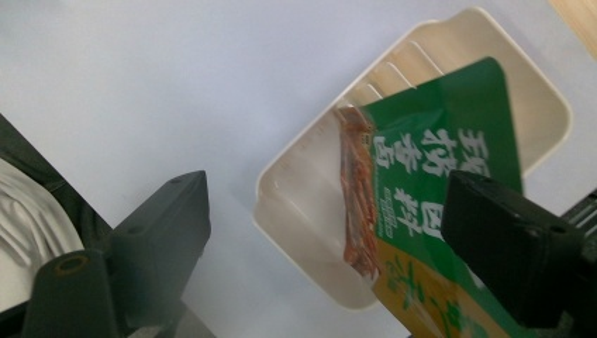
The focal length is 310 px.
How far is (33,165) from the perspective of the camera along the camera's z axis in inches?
17.69

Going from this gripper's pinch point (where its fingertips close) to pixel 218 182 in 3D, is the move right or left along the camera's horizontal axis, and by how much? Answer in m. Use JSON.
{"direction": "left", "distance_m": 0.094}

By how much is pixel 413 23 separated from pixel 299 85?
0.13 m

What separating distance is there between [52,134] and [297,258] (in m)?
0.30

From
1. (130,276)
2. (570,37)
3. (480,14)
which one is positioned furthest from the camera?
(570,37)

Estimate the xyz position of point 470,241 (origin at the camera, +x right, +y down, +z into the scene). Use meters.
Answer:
(0.049, 0.021, 0.086)

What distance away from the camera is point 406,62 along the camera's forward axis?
11.07 inches

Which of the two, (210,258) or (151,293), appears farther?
(210,258)

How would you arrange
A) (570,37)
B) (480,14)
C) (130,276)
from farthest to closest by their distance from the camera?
(570,37) → (480,14) → (130,276)

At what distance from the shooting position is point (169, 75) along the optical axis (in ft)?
1.05

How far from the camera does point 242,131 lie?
0.32 m

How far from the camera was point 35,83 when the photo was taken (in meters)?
0.33

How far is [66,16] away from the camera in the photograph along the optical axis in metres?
0.32

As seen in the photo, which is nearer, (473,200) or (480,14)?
(473,200)

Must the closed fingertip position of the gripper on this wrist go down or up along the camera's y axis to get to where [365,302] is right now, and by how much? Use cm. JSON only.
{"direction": "down", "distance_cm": 10.6}

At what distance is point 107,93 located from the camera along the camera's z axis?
32.4 cm

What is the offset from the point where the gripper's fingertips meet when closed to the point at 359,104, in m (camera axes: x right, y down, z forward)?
(0.053, -0.070, 0.193)

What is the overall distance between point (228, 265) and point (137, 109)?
197 mm

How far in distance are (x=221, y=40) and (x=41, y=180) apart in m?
0.37

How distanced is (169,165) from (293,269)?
0.18 m

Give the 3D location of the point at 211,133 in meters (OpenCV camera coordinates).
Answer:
(-0.091, -0.038, 0.324)

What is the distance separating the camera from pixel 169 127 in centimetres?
32.5

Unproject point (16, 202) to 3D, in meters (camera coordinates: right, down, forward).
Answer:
(-0.383, 0.046, 0.413)

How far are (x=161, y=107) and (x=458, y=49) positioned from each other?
0.971 ft

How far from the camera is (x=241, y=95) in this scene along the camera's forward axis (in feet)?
1.04

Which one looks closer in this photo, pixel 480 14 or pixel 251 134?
pixel 480 14

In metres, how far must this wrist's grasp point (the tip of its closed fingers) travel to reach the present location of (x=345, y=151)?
0.19
